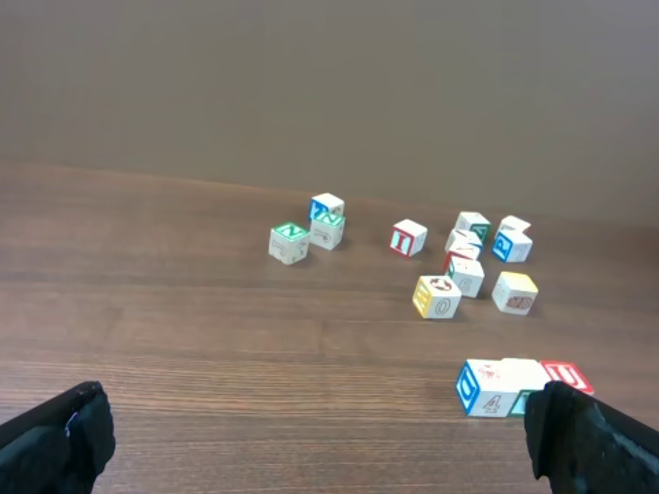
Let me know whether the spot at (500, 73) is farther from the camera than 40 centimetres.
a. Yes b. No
a
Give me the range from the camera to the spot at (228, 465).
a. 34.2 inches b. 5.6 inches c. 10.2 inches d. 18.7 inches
c
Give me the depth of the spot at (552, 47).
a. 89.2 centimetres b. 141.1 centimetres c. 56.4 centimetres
c
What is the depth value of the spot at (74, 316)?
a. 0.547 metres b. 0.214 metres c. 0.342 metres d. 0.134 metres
c
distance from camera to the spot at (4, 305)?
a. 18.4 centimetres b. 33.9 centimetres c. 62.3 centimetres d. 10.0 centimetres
b
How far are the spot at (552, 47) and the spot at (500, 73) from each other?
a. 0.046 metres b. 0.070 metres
b
